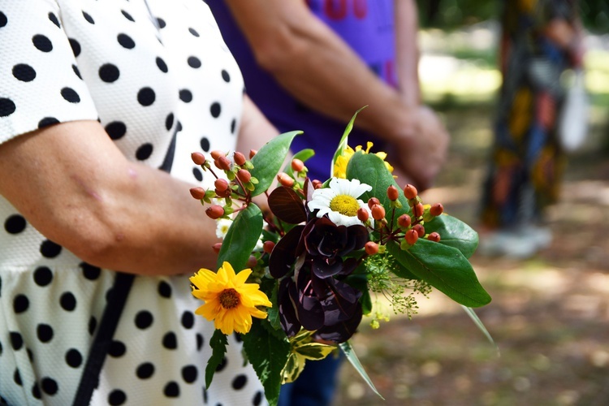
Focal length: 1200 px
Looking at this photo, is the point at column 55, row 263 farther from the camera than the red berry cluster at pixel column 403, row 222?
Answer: Yes
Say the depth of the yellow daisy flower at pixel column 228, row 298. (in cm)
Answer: 90.4 centimeters
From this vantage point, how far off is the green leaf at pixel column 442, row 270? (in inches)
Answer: 36.7 inches
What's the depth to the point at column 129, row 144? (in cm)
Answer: 105.6 centimeters
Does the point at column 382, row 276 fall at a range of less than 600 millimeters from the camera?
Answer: No
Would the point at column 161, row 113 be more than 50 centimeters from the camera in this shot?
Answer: Yes
